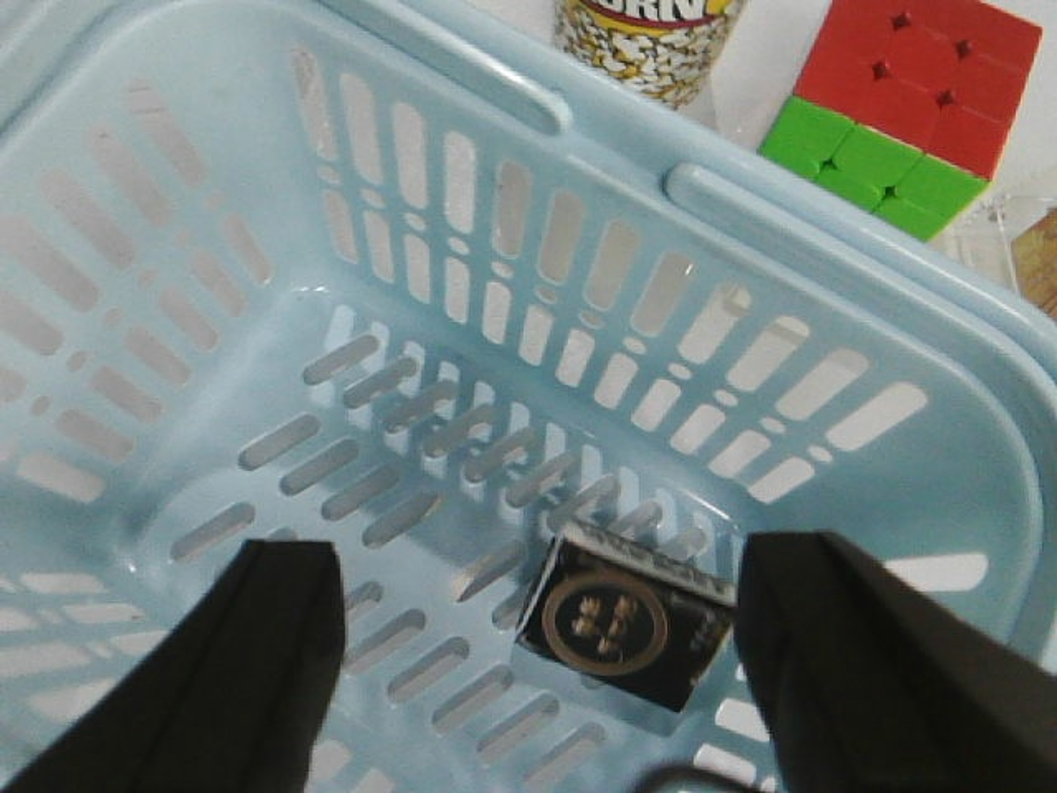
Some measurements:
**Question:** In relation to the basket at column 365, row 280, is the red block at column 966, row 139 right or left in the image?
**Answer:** right

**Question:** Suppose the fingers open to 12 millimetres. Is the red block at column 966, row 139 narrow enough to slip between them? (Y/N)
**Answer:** N

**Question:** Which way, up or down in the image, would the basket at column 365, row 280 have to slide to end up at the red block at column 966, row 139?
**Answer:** up

